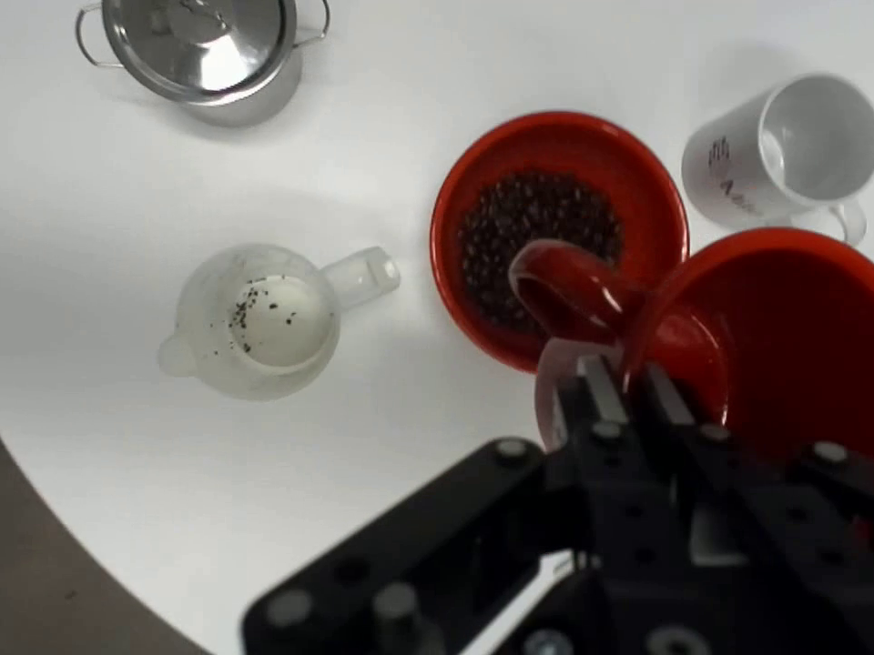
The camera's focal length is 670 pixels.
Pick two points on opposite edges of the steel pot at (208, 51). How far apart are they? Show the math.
Real span ≈ 12.7 cm
Opposite edges: (91, 63), (301, 63)
Apparent span = 301 - 91 = 210 px
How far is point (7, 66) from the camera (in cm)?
39.6
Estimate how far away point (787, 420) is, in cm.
21.1
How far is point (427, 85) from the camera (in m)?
0.440
